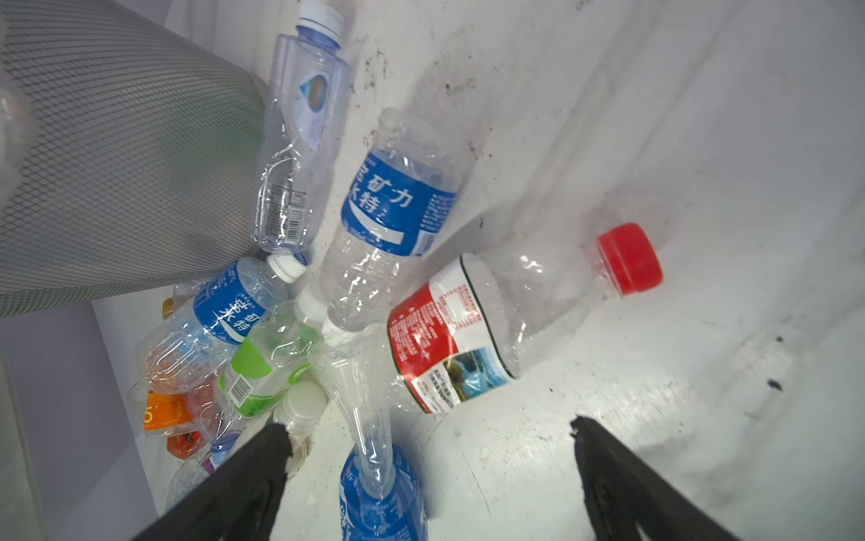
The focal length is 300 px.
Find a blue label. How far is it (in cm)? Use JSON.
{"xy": [394, 211], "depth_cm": 17.8}
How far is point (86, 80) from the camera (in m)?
0.175
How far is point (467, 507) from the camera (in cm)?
23.4
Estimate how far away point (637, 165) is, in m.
0.166
